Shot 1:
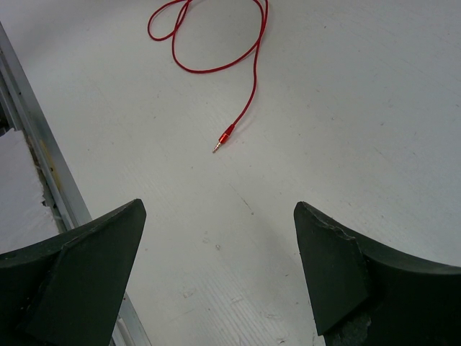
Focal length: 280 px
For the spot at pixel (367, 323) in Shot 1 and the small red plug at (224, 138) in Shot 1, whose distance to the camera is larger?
The small red plug at (224, 138) in Shot 1.
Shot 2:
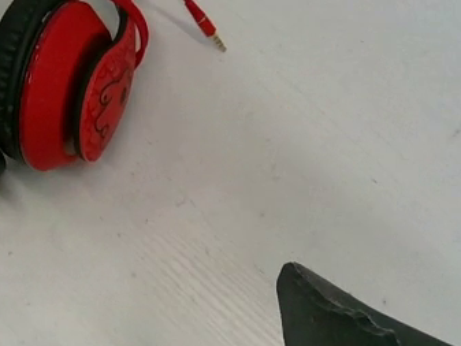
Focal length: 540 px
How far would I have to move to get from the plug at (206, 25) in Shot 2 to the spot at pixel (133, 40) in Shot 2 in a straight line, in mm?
56 mm.
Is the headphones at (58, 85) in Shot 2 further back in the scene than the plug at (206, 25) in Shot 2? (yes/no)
No.
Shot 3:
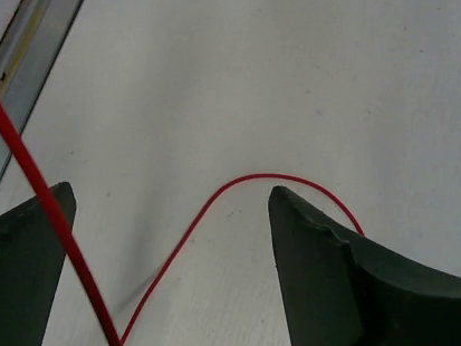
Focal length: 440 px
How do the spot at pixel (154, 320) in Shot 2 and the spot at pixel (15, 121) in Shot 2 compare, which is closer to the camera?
The spot at pixel (15, 121) in Shot 2.
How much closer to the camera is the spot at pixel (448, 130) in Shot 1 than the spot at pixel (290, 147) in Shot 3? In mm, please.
79 mm.
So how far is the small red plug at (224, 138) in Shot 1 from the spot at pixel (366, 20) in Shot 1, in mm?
219 mm.
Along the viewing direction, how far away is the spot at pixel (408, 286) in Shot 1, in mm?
56 mm.
